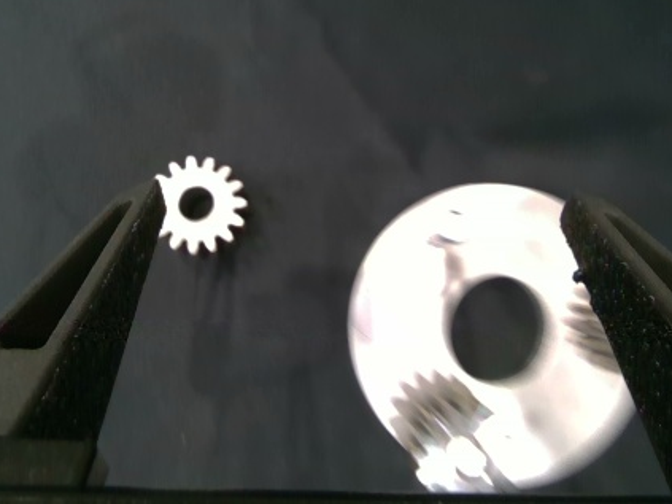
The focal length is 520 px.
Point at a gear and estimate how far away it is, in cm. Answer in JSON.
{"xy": [205, 204], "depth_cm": 23.3}
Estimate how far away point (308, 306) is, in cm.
24.5
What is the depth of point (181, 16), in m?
0.259
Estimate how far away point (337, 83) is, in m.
0.260
